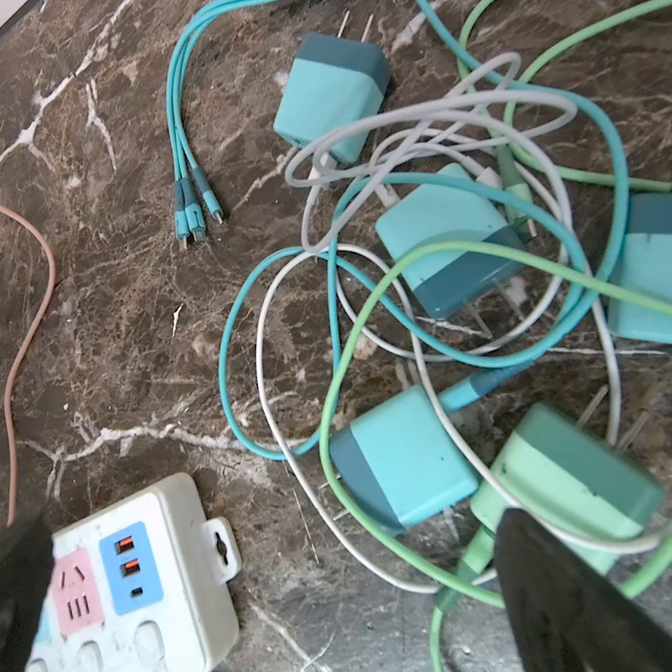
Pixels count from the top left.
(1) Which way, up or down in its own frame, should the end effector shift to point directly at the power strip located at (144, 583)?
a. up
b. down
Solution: b. down
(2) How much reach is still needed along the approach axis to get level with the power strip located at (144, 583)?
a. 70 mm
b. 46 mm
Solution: a. 70 mm
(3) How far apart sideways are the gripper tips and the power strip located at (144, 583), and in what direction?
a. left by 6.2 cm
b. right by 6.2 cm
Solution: a. left by 6.2 cm
